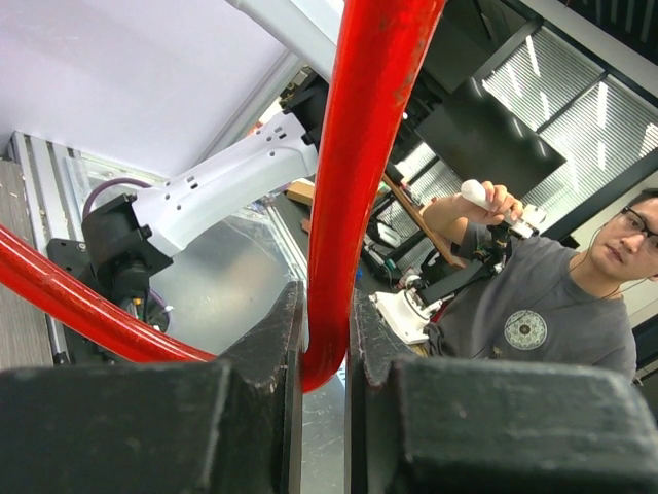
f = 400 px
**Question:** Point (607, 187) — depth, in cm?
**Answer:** 337.3 cm

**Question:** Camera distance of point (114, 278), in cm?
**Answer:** 40.1 cm

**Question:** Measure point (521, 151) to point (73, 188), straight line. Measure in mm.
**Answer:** 3863 mm

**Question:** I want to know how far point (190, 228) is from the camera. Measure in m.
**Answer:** 0.417 m

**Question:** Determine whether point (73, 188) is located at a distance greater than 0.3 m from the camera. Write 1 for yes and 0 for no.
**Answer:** 1

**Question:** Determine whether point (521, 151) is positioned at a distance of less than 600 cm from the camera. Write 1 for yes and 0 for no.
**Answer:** 1

